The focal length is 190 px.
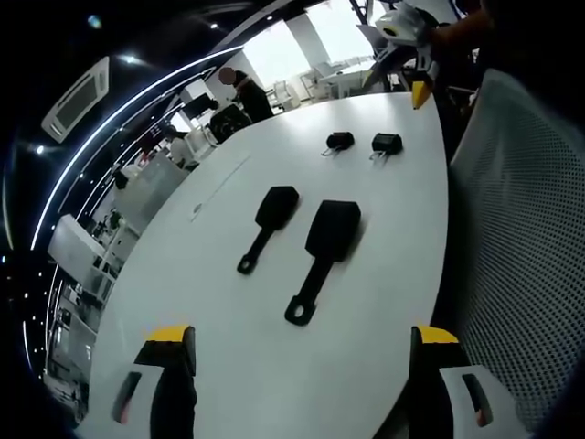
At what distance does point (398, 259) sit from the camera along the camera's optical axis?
18.5 cm

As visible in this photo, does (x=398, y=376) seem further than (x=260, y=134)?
No

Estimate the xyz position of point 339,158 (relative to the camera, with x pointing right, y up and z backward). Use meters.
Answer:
(0.071, 0.140, -0.340)

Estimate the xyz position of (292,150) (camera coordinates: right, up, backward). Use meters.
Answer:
(-0.024, 0.204, -0.448)

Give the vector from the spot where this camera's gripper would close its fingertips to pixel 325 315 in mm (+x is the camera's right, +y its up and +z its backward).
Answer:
(21, -25, -67)

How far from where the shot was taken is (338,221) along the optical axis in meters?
0.213

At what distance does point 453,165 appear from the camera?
22.8cm

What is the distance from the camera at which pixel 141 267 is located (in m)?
0.466

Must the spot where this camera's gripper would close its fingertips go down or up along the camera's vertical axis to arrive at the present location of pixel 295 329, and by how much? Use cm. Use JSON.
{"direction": "down", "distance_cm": 4.2}

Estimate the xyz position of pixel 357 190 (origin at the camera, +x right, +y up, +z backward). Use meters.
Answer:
(0.082, 0.062, -0.270)

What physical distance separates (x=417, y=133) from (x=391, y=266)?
0.292 meters

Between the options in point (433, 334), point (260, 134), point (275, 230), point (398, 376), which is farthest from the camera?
point (260, 134)

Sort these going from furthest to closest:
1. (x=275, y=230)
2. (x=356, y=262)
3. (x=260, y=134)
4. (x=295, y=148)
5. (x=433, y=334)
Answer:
(x=260, y=134)
(x=295, y=148)
(x=275, y=230)
(x=356, y=262)
(x=433, y=334)

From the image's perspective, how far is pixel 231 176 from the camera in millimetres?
508

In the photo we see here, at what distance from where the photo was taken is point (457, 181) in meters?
0.214

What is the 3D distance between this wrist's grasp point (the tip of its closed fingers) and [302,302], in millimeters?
84

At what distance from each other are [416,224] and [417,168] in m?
0.110

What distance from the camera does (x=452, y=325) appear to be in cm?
12.8

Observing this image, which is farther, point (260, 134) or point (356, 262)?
point (260, 134)

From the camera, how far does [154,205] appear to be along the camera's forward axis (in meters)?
0.884

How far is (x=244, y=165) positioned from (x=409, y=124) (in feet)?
1.477

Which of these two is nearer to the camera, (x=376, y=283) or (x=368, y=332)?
(x=368, y=332)

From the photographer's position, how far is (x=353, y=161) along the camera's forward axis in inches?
12.52

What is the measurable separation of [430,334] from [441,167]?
0.858 ft

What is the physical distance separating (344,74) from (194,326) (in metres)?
2.188

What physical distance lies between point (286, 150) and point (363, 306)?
0.415m

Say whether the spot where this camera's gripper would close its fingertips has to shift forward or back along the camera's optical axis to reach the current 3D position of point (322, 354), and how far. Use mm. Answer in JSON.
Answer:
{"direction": "forward", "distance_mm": 43}
